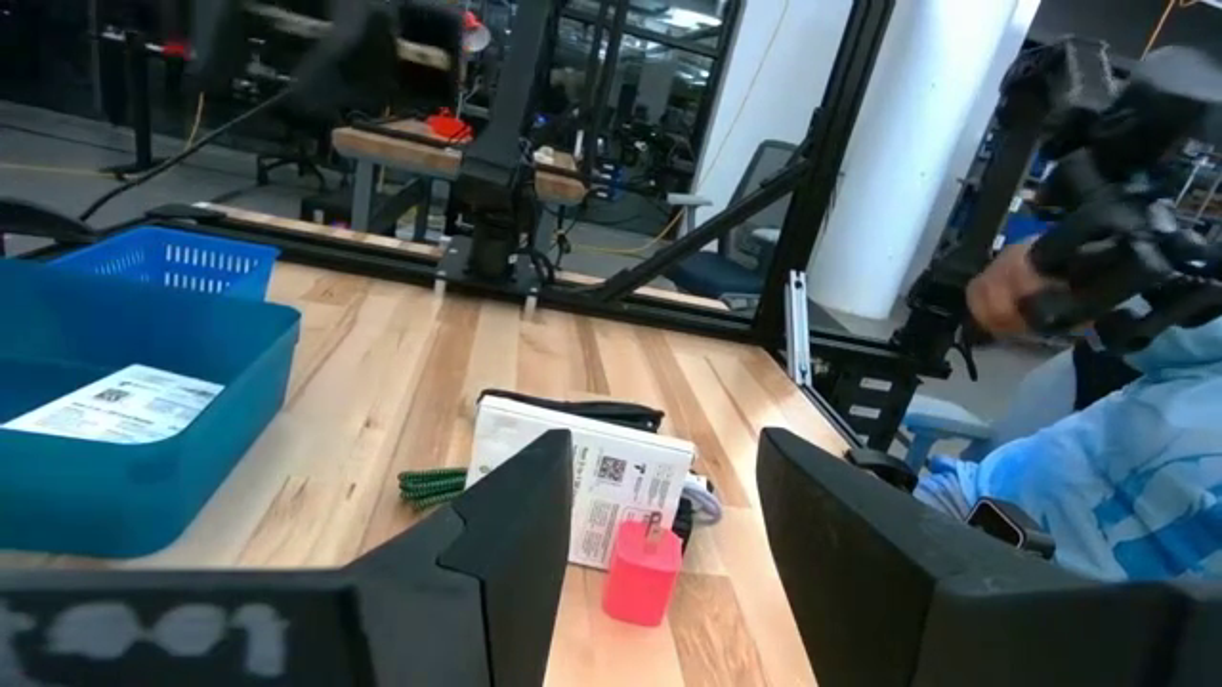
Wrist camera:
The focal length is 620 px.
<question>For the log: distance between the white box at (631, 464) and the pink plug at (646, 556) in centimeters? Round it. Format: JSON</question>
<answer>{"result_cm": 5}</answer>
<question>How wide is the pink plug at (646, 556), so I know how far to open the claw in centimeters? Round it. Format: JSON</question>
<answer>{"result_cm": 3}</answer>
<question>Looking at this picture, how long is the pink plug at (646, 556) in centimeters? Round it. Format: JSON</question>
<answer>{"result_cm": 6}</answer>
